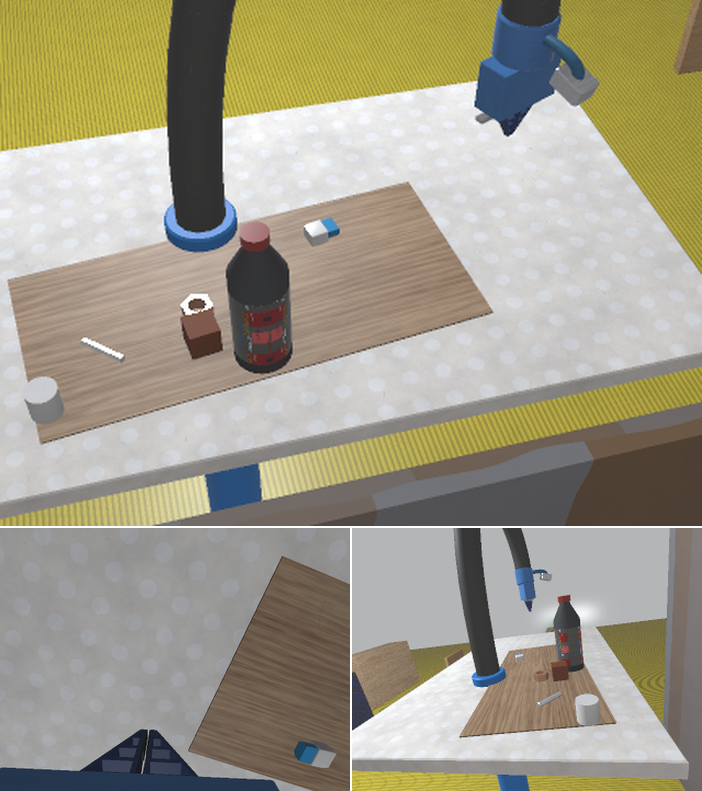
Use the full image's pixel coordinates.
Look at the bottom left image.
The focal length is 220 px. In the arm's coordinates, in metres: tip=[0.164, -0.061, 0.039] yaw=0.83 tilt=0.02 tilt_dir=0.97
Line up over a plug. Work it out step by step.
Plug: pixel (314, 754)
Spot straight below the gripper: (157, 663)
Error right in the image ≈ 0.194 m
Error up in the image ≈ -0.104 m
Image right, in the arm's axes = (cos(yaw), sin(yaw)) = (cos(0.83), sin(0.83)) = (0.675, 0.738)
Image up, in the arm's axes = (-sin(yaw), cos(yaw)) = (-0.738, 0.675)
Move = error right * image right + error up * image up = 0.194 * (0.675, 0.738) + (-0.104) * (-0.738, 0.675) = (0.208, 0.073) m
New position = tip + move = (0.164, -0.061) + (0.208, 0.073) = (0.372, 0.012) m
Distance to move = sqrt(0.208^2 + 0.073^2) = 0.220 m
Lined up to begin with (within 0.02 m)? 0.220 >= 0.02, so no
